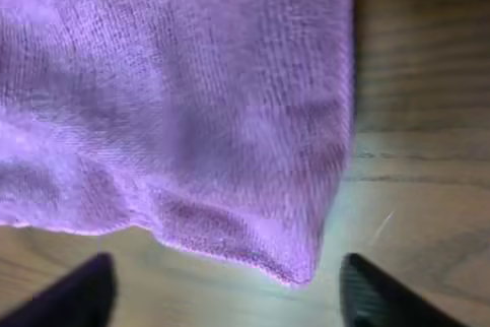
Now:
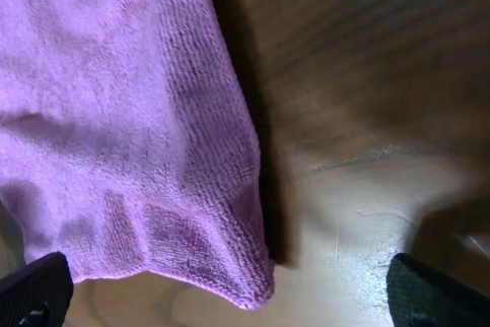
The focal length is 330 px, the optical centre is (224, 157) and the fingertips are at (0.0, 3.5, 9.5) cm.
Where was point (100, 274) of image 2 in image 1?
[67, 229]
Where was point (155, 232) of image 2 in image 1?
[174, 207]
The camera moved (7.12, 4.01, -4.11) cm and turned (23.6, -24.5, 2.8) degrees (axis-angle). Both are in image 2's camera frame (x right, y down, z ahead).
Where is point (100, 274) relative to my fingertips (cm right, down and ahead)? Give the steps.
In image 1: (67, 229)
Lens distortion: small
With the camera's turn undone = (67, 229) rotated by (-23.6, 24.5, -2.8) degrees = (214, 384)
Parallax in x = 214 − 100 = 114 px
Pixels from centre = 214 − 224 = -10 px
Depth = (focal length × move right − pixels from centre × move ahead) ÷ parallax = (330 × 7.12 − (-10) × (-4.11)) ÷ 114 = (2349.6 − 41.1) ÷ 114 = 2308.5 ÷ 114 = 20.2 cm
Right of the camera = (x − centre x) × depth ÷ focal length = (100 − 224) × 20.2 ÷ 330 = -7.6 cm
Down from the camera = (y − centre y) × depth ÷ focal length = (274 − 157) × 20.2 ÷ 330 = 7.2 cm
Offset = (right, down, depth) − fingertips = (-7.6, 7.2, 20.2) − (0.0, 3.5, 9.5) = (-7.6, 3.7, 10.7) cm
Between the fingers? no
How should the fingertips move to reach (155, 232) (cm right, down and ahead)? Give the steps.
In image 1: (174, 207)
Lens distortion: small
With the camera's turn undone = (174, 207) rotated by (-23.6, 24.5, -2.8) degrees = (331, 371)
Parallax in x = 331 − 155 = 176 px
Pixels from centre = 331 − 224 = 107 px
Depth = (focal length × move right − pixels from centre × move ahead) ÷ parallax = (330 × 7.12 − 107 × (-4.11)) ÷ 176 = (2349.6 − (-439.77)) ÷ 176 = 2789.37 ÷ 176 = 15.8 cm
Right of the camera = (x − centre x) × depth ÷ focal length = (155 − 224) × 15.8 ÷ 330 = -3.3 cm
Down from the camera = (y − centre y) × depth ÷ focal length = (232 − 157) × 15.8 ÷ 330 = 3.6 cm
Offset = (right, down, depth) − fingertips = (-3.3, 3.6, 15.8) − (0.0, 3.5, 9.5) = (-3.3, 0.1, 6.3) cm
Between the fingers? no
